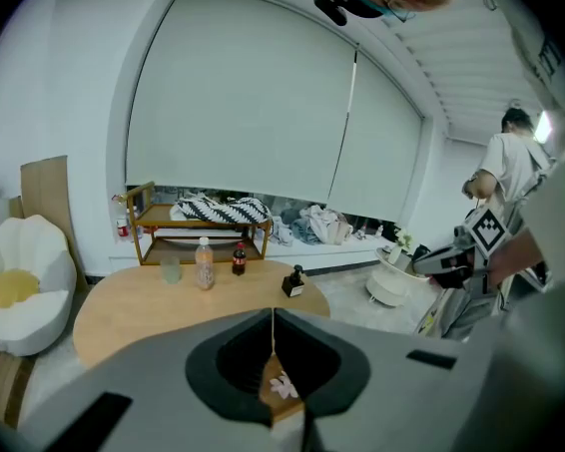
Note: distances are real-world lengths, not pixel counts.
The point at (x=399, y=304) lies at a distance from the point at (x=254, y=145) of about 79 inches.
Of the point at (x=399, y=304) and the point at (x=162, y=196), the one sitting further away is the point at (x=399, y=304).
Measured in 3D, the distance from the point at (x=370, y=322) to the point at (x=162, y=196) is 79 inches.
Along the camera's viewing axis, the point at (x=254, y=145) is 41 inches out.
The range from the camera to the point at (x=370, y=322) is 41 inches.
